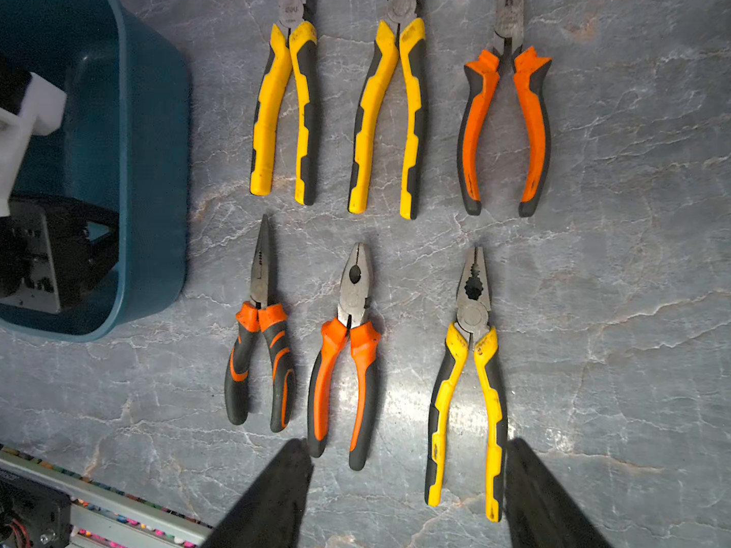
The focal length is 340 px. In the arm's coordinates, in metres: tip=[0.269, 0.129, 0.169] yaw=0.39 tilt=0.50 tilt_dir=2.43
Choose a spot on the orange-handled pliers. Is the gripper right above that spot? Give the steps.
Orange-handled pliers: pixel (509, 7)
Where the gripper would land: (454, 340)
Offset right in the image: about 0.034 m
Offset up in the image: about 0.198 m
Image right, in the arm's axes = (cos(yaw), sin(yaw)) = (cos(0.39), sin(0.39)) = (0.925, 0.380)
Image up, in the arm's axes = (-sin(yaw), cos(yaw)) = (-0.380, 0.925)
Move = offset right * image right + offset up * image up = 0.034 * (0.925, 0.380) + 0.198 * (-0.380, 0.925) = (-0.044, 0.196) m
Target = tip + move = (0.269, 0.129) + (-0.044, 0.196) = (0.225, 0.325) m
Length of the move = sqrt((-0.044)^2 + 0.196^2) = 0.201 m
Lined up (within 0.02 m)? 0.201 >= 0.02, so no
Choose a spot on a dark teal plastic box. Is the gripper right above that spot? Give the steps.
Dark teal plastic box: pixel (60, 26)
Where the gripper would land: (454, 340)
Offset right in the image: about -0.325 m
Offset up in the image: about 0.230 m
Image right, in the arm's axes = (cos(yaw), sin(yaw)) = (cos(0.39), sin(0.39)) = (0.925, 0.380)
Image up, in the arm's axes = (-sin(yaw), cos(yaw)) = (-0.380, 0.925)
Move = offset right * image right + offset up * image up = -0.325 * (0.925, 0.380) + 0.230 * (-0.380, 0.925) = (-0.388, 0.089) m
Target = tip + move = (0.269, 0.129) + (-0.388, 0.089) = (-0.119, 0.218) m
Length of the move = sqrt((-0.388)^2 + 0.089^2) = 0.398 m
Lined up (within 0.02 m)? 0.398 >= 0.02, so no
